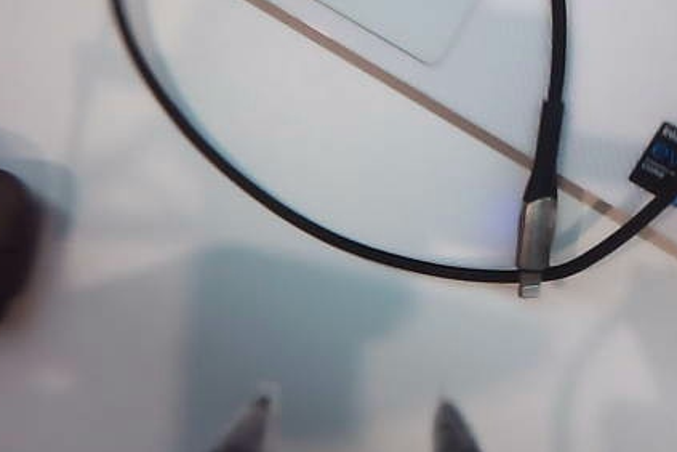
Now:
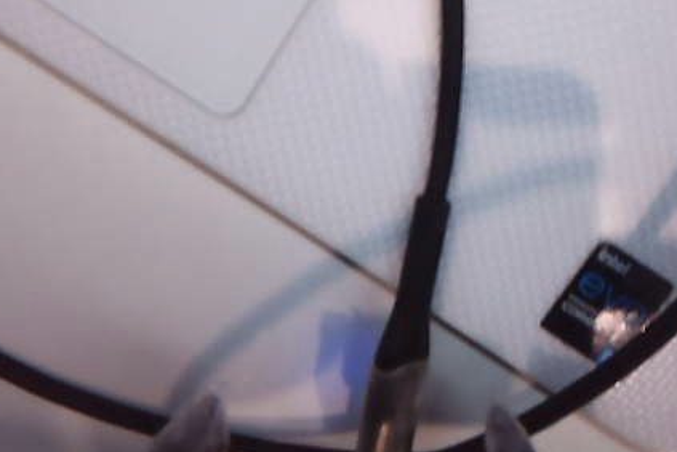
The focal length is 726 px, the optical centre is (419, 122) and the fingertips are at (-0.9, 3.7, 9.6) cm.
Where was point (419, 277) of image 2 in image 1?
[545, 147]
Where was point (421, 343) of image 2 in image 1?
[550, 186]
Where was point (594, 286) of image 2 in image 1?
[662, 152]
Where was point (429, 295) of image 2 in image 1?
[553, 158]
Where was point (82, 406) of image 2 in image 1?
[349, 248]
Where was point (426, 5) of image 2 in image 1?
out of view
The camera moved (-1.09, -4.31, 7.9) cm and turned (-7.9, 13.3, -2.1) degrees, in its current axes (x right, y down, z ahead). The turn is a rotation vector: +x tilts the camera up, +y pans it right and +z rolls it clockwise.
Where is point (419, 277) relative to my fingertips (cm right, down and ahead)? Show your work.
Same point in image 1: (545, 147)
Lens distortion: small
Corrected for the turn = (545, 147) rotated by (7.9, -13.3, 2.1) degrees = (376, 48)
Disparity in y = 48 - 277 = -229 px
Pixels from centre = 48 - 122 = -74 px
Depth = (focal length · move down - pixels from centre · move ahead) / disparity = (726 · (-4.31) - (-74) · 7.9) / (-229) = (-3129.06 - (-584.6)) / (-229) = -2544.46 / (-229) = 11.1 cm
Right of the camera = (x - centre x) · depth / focal length = (419 - 419) · 11.1 / 726 = 0.0 cm
Down from the camera = (y - centre y) · depth / focal length = (277 - 122) · 11.1 / 726 = 2.4 cm
From the fingertips = (right, down, depth) - fingertips = (0.0, 2.4, 11.1) - (-0.9, 3.7, 9.6) = (0.9, -1.3, 1.5) cm
Between the fingers? no
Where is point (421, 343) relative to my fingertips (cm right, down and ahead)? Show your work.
Same point in image 1: (550, 186)
Lens distortion: small
Corrected for the turn = (550, 186) rotated by (7.9, -13.3, 2.1) degrees = (379, 87)
Disparity in y = 87 - 343 = -256 px
Pixels from centre = 87 - 122 = -35 px
Depth = (focal length · move down - pixels from centre · move ahead) / disparity = (726 · (-4.31) - (-35) · 7.9) / (-256) = (-3129.06 - (-276.5)) / (-256) = -2852.56 / (-256) = 11.1 cm
Right of the camera = (x - centre x) · depth / focal length = (421 - 419) · 11.1 / 726 = 0.0 cm
Down from the camera = (y - centre y) · depth / focal length = (343 - 122) · 11.1 / 726 = 3.4 cm
From the fingertips = (right, down, depth) - fingertips = (0.0, 3.4, 11.1) - (-0.9, 3.7, 9.6) = (0.9, -0.3, 1.5) cm
Between the fingers? no
